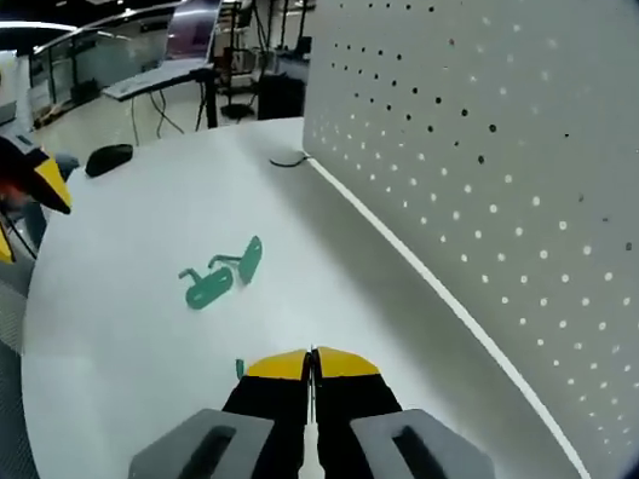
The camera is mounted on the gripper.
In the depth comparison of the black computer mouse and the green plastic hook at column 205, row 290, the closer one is the green plastic hook.
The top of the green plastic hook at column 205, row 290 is 2.4 centimeters above the table.
